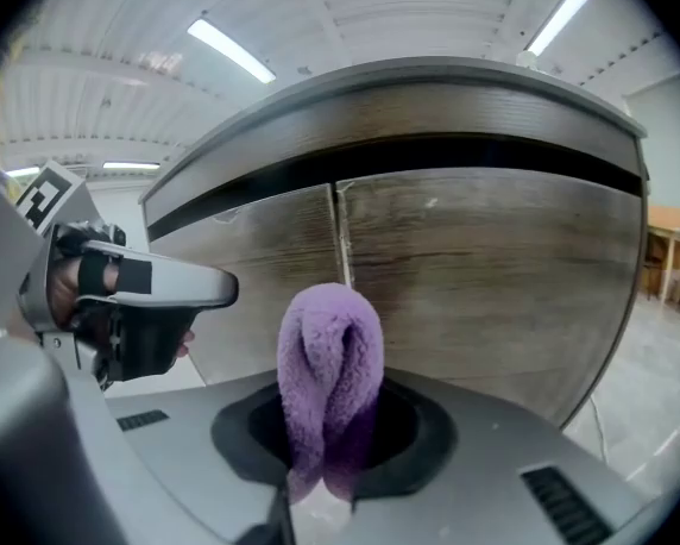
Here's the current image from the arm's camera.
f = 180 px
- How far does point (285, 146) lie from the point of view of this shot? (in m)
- Around 0.134 meters.
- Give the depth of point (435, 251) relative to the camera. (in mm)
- It's about 131 millimeters away.
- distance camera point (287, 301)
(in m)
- 0.184 meters, roughly.
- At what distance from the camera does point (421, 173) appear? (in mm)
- 118 millimeters.
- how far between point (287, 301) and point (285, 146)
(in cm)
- Just about 14.9 centimeters.
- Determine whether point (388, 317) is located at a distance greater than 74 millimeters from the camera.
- Yes
